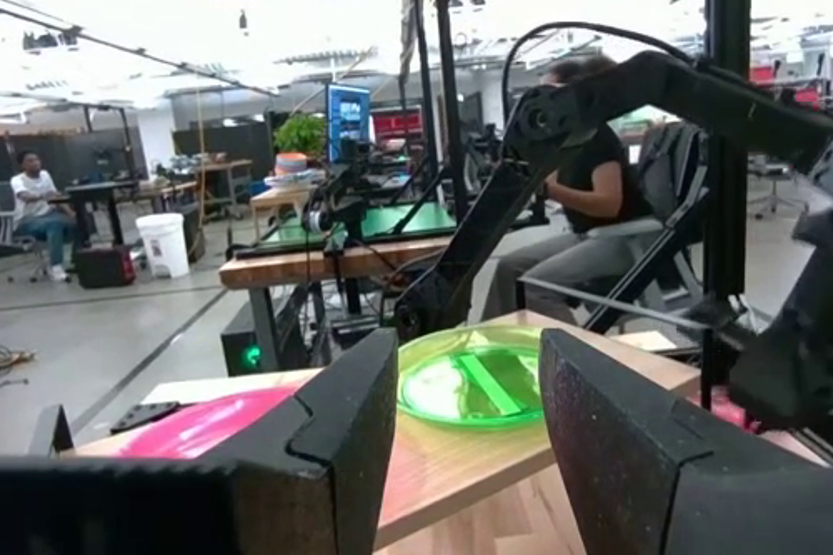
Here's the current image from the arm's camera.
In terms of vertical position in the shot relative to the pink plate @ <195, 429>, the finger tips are further up.
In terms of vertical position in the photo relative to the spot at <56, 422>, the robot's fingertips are further up.
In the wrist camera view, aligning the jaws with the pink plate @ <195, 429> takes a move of 6.1 in left and 6.2 in down.
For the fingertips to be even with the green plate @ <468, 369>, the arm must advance 10.1 in.
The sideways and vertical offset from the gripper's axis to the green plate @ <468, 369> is 0.8 in right and 6.3 in down.
